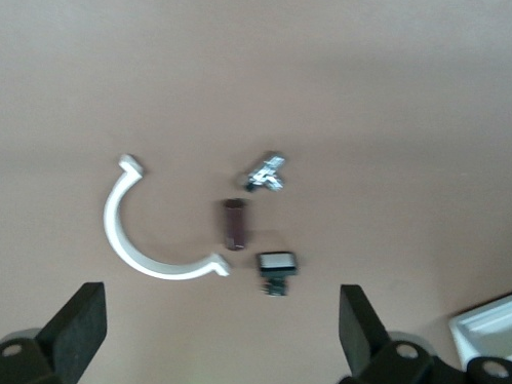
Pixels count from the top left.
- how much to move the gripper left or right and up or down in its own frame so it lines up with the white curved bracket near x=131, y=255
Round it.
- 5 inches left, 4 inches down
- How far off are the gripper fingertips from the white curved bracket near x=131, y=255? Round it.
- 15 inches
